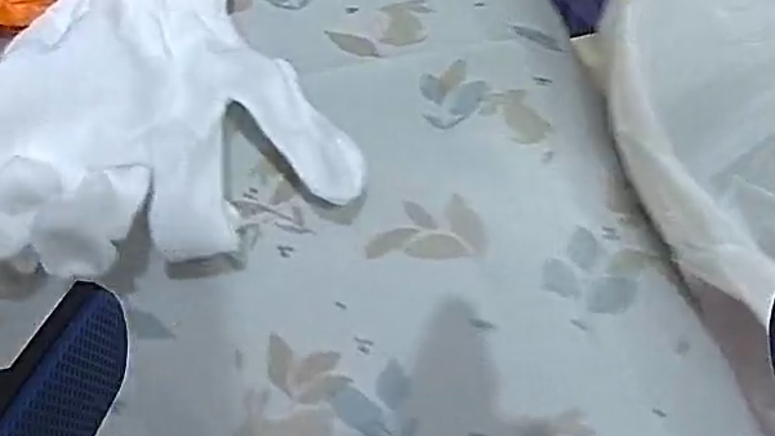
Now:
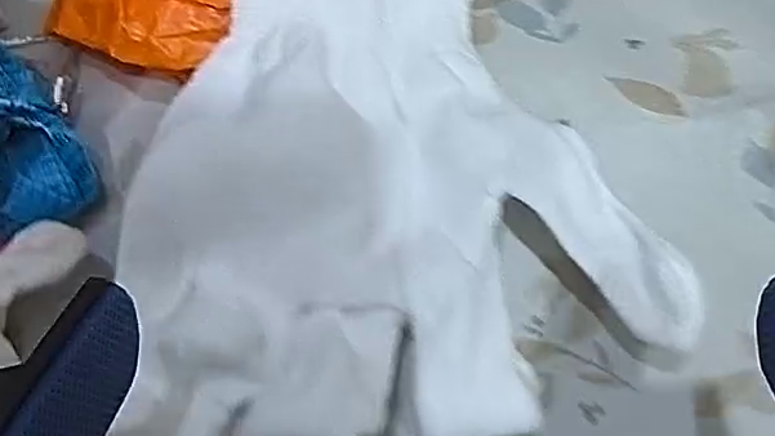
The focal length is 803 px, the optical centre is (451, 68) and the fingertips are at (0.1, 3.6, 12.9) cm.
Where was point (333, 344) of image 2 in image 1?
[104, 188]
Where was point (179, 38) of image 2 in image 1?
[24, 3]
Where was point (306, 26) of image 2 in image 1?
out of view
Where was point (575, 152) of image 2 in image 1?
[283, 74]
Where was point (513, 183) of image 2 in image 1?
[236, 93]
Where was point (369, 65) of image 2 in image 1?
[148, 19]
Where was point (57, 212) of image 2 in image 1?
out of view
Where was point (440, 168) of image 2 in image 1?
[188, 85]
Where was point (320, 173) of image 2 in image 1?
[107, 87]
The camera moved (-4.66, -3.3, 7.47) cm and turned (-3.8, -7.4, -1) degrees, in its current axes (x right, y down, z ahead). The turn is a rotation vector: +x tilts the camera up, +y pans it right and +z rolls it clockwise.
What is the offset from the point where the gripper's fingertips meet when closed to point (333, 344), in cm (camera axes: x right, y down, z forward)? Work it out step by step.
In image 1: (104, 188)
Lens distortion: large, but it mostly cancels out here
With the camera's turn undone = (104, 188) rotated by (3.8, 7.4, 1) degrees = (222, 125)
Shift in y = 125 − 344 = -219 px
Pixels from centre = 125 − 68 = 57 px
Depth = (focal length × move down − pixels from centre × move ahead) ÷ shift = (803 × (-3.3) − 57 × 7.47) ÷ (-219) = (-2649.9 − 425.79) ÷ (-219) = -3075.69 ÷ (-219) = 14.0 cm
Right of the camera ≈ -2.2 cm
Down from the camera ≈ 5.1 cm
From the fingertips = (right, down, depth) − fingertips = (-2.2, 5.1, 14.0) − (0.1, 3.6, 12.9) = (-2.3, 1.5, 1.1) cm
Is that point where the fingertips would close? maybe
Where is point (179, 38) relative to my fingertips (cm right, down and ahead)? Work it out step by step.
In image 1: (24, 3)
Lens distortion: too large to triangulate
Estimated depth ≈ 18.0 cm
Right of the camera ≈ -6.4 cm
Down from the camera ≈ -0.7 cm
From the fingertips = (right, down, depth) − fingertips = (-6.4, -0.7, 18.0) − (0.1, 3.6, 12.9) = (-6.5, -4.3, 5.1) cm
Is that point where the fingertips would close? no
